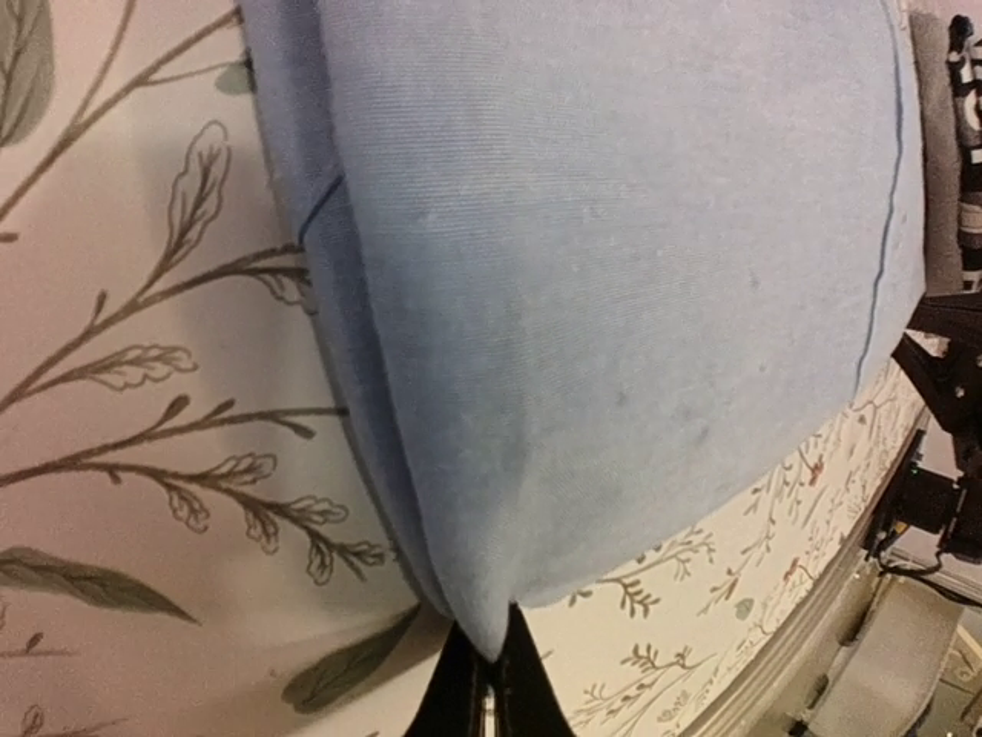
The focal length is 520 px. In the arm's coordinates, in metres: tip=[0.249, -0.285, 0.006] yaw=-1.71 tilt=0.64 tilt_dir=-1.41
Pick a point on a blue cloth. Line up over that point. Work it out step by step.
Blue cloth: pixel (616, 244)
Where the gripper would land: (474, 613)
Error right in the picture ≈ 0.022 m
Error up in the picture ≈ 0.072 m
Picture right, in the arm's axes = (cos(yaw), sin(yaw)) = (cos(-1.71), sin(-1.71)) = (-0.139, -0.990)
Picture up, in the arm's axes = (-sin(yaw), cos(yaw)) = (0.990, -0.139)
Move = error right × picture right + error up × picture up = 0.022 × (-0.139, -0.990) + 0.072 × (0.990, -0.139) = (0.068, -0.032) m
Target = tip + move = (0.249, -0.285) + (0.068, -0.032) = (0.317, -0.317) m
Distance to move = √(0.068² + (-0.032)²) = 0.075 m
Lined up before moving (within 0.02 m)? 0.075 ≥ 0.02, so no
